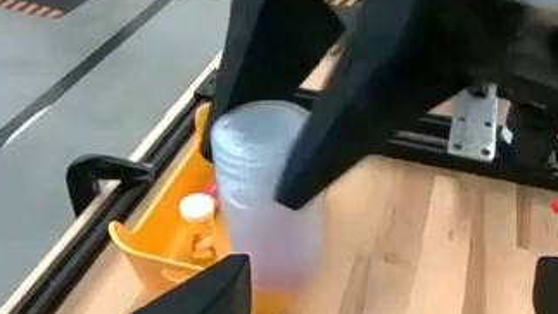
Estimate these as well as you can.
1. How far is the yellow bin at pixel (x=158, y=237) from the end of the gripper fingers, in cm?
39.9 cm
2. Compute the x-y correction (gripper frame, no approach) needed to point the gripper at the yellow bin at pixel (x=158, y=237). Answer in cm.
left by 16.9 cm and down by 15.0 cm
